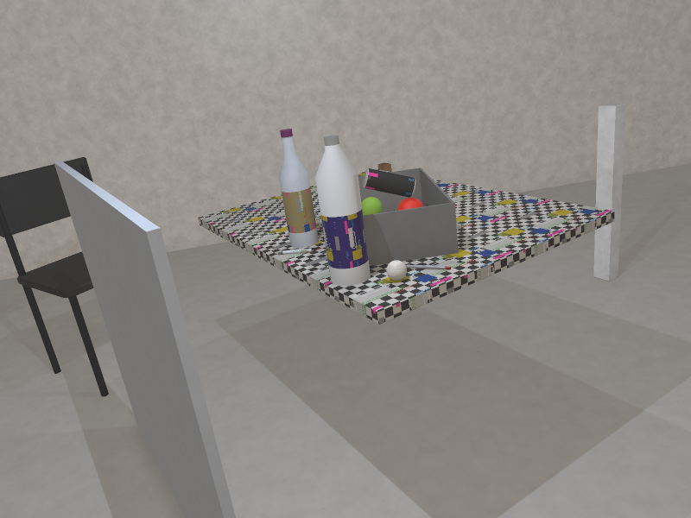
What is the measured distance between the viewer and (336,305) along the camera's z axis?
2.696 metres

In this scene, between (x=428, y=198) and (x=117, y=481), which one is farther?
(x=117, y=481)

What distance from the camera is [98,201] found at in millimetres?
1098

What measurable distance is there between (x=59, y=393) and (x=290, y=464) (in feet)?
3.760

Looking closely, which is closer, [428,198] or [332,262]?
[332,262]

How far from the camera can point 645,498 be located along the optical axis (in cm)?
140.9

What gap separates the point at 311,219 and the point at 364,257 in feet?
1.024

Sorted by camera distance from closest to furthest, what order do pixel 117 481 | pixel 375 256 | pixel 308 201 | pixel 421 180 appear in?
pixel 375 256 < pixel 308 201 < pixel 421 180 < pixel 117 481

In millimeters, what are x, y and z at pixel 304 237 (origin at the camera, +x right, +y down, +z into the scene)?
(-107, -55, 1465)

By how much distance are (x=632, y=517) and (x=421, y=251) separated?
0.831 metres

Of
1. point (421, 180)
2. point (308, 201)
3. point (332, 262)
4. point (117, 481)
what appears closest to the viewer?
point (332, 262)

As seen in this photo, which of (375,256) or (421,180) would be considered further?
(421,180)

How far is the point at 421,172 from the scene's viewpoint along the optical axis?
1.586 m

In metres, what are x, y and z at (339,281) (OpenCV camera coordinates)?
(-0.012, 0.047, 1.203)

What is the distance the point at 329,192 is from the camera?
113.0 centimetres

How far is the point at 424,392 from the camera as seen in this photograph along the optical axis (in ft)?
6.392

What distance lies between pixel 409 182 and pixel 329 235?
387 millimetres

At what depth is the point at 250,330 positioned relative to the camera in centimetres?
256.9

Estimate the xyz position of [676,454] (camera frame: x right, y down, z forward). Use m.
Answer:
(0.903, 0.533, 1.532)

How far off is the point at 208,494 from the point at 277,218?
2.999 feet

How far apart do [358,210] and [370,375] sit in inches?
42.21

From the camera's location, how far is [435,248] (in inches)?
50.63

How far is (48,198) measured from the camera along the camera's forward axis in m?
2.321
